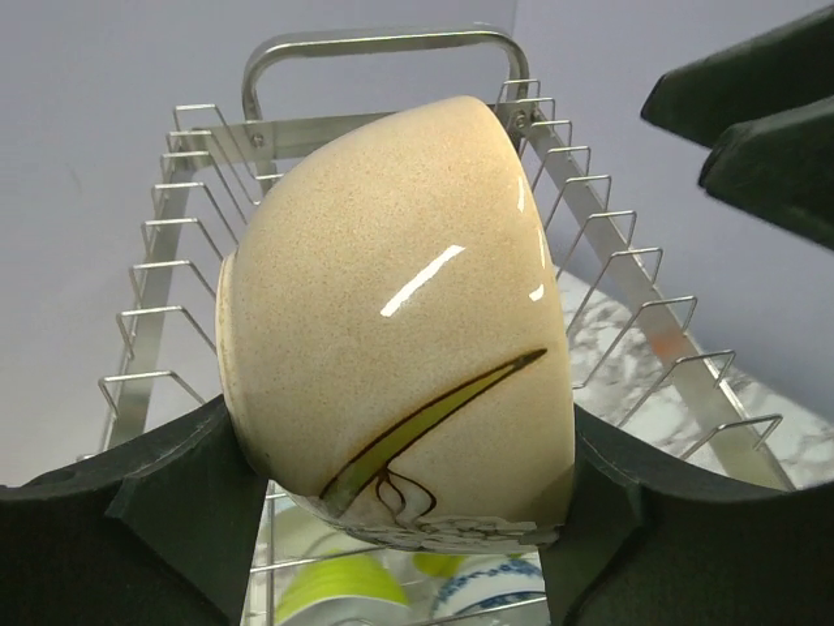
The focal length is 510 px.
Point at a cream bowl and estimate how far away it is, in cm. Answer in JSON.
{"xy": [391, 313], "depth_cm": 8.5}
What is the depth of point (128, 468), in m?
0.08
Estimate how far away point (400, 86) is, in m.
0.58
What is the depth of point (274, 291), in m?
0.10
